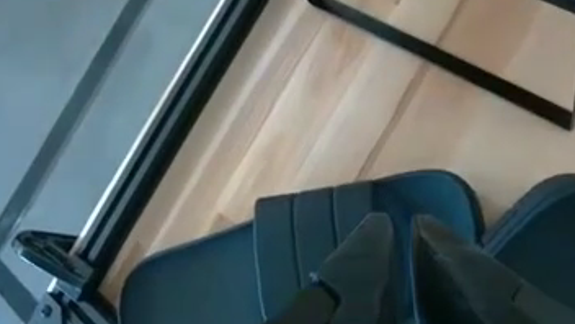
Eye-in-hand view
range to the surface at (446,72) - 32.9 cm.
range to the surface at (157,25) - 164.9 cm.
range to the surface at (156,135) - 40.8 cm.
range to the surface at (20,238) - 41.1 cm.
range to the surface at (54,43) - 183.5 cm.
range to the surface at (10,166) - 179.8 cm.
